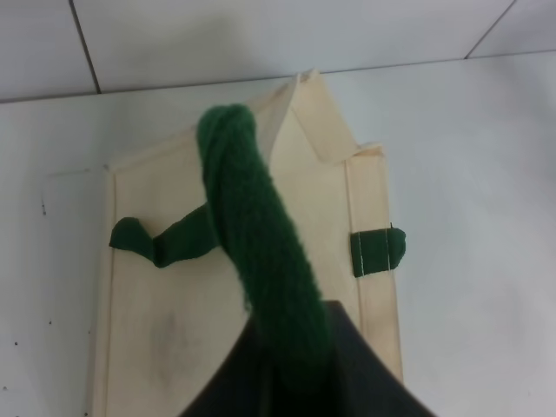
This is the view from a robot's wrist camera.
The z-distance from the camera to pixel (95, 102) is 511 mm.
The distance from the camera to pixel (69, 192) is 486 mm.
The distance from the camera to pixel (387, 259) comes out to 492 mm.
Taking depth into account, pixel (69, 192) and pixel (74, 346) are 137 mm apart.
Of pixel (74, 346) and pixel (250, 90), the shallower in depth is pixel (74, 346).
Pixel (387, 259) and pixel (110, 147) are 281 mm apart.
The camera sees pixel (430, 188) at a depth of 551 mm.
